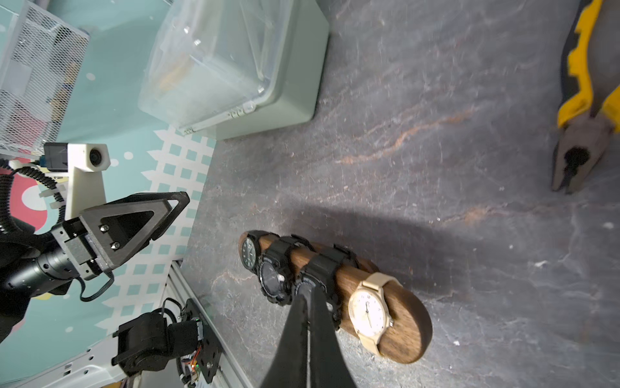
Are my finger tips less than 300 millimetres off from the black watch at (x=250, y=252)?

Yes.

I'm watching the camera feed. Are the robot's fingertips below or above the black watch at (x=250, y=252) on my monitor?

Below.

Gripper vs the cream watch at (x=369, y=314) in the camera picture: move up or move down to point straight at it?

Down.

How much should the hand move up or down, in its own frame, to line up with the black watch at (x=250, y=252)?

Down: 114 millimetres.

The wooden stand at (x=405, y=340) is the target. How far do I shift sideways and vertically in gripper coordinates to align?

Right: 73 millimetres / down: 75 millimetres.

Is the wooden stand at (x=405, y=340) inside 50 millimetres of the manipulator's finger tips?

No.

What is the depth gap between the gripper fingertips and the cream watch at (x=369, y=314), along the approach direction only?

47 millimetres.

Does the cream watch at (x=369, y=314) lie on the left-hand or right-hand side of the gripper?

Right.

